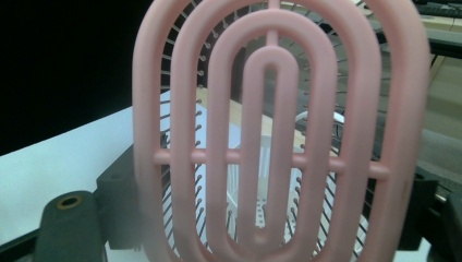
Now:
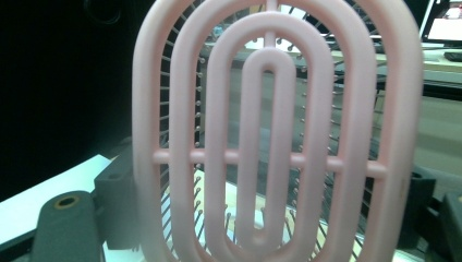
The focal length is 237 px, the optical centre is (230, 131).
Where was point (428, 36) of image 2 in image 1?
out of view
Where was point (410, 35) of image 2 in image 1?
moved
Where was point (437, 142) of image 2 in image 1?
out of view
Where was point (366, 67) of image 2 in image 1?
moved
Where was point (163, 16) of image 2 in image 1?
moved
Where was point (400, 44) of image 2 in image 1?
moved
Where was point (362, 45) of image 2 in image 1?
moved
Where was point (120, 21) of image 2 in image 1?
out of view
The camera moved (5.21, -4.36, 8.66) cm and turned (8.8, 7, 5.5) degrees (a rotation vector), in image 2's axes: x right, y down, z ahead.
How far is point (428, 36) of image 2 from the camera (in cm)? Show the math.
Match in image 1: out of view, so can't triangulate
Estimated depth ≈ 118.8 cm
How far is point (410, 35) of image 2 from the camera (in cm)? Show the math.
Match in image 1: it moved, so can't triangulate
Estimated depth ≈ 5.9 cm
